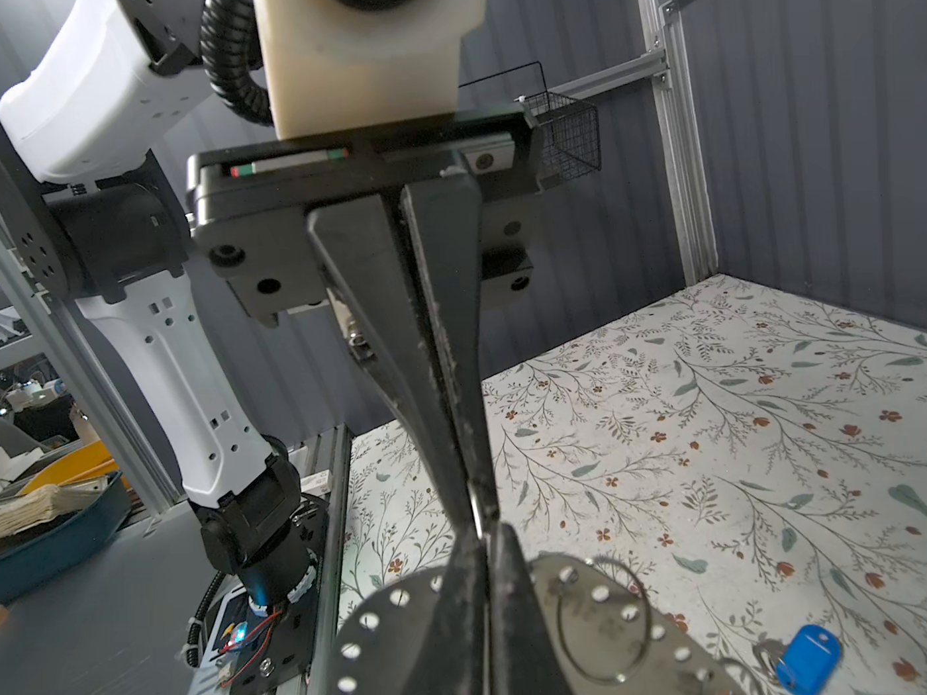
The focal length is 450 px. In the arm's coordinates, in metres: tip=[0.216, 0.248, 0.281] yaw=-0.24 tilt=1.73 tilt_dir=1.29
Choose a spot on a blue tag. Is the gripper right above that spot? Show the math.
Blue tag: at (814, 652)
Where the gripper would land: (484, 547)
Offset right in the image ≈ 0.144 m
Offset up in the image ≈ 0.131 m (as if seen from straight overhead; perspective puts the point's pixel below the landing spot)
Image right, in the arm's axes = (cos(yaw), sin(yaw)) = (cos(-0.24), sin(-0.24)) = (0.971, -0.238)
Image up, in the arm's axes = (-sin(yaw), cos(yaw)) = (0.238, 0.971)
Move = offset right * image right + offset up * image up = 0.144 * (0.971, -0.238) + 0.131 * (0.238, 0.971) = (0.171, 0.093) m
Target = tip + move = (0.216, 0.248) + (0.171, 0.093) = (0.387, 0.341) m
Length of the move = sqrt(0.171^2 + 0.093^2) = 0.195 m
Lined up (within 0.02 m)? 0.195 >= 0.02, so no
